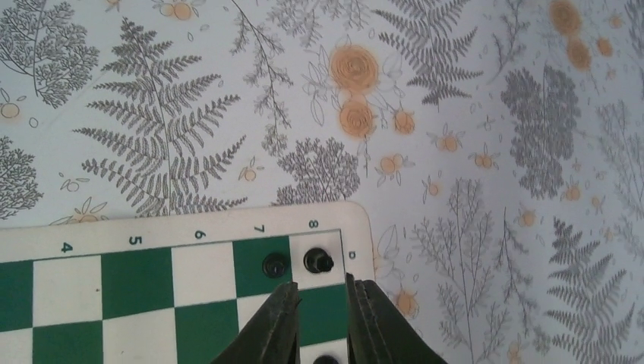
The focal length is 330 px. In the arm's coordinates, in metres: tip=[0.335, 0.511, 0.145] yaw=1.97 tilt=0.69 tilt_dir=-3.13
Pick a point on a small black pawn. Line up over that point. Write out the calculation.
Small black pawn: pixel (318, 262)
Where the gripper would land: (275, 271)
Offset right in the image ~ 0.026 m
Offset up in the image ~ 0.006 m
Image right, in the arm's axes = (cos(yaw), sin(yaw)) = (cos(1.97), sin(1.97)) = (-0.389, 0.921)
Image up, in the arm's axes = (-sin(yaw), cos(yaw)) = (-0.921, -0.389)
Move = offset right * image right + offset up * image up = 0.026 * (-0.389, 0.921) + 0.006 * (-0.921, -0.389) = (-0.016, 0.022) m
Target = tip + move = (0.335, 0.511) + (-0.016, 0.022) = (0.319, 0.533) m
Length of the move = sqrt((-0.016)**2 + 0.022**2) = 0.027 m
Lined up to begin with (within 0.02 m)? 0.027 >= 0.02, so no
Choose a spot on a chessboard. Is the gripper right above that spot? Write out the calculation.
Chessboard: pixel (137, 290)
Where the gripper would land: (275, 271)
Offset right in the image ~ -0.081 m
Offset up in the image ~ -0.009 m
Image right, in the arm's axes = (cos(yaw), sin(yaw)) = (cos(1.97), sin(1.97)) = (-0.389, 0.921)
Image up, in the arm's axes = (-sin(yaw), cos(yaw)) = (-0.921, -0.389)
Move = offset right * image right + offset up * image up = -0.081 * (-0.389, 0.921) + (-0.009) * (-0.921, -0.389) = (0.040, -0.071) m
Target = tip + move = (0.335, 0.511) + (0.040, -0.071) = (0.375, 0.440) m
Length of the move = sqrt(0.040**2 + (-0.071)**2) = 0.081 m
Lined up (within 0.02 m)? 0.081 >= 0.02, so no
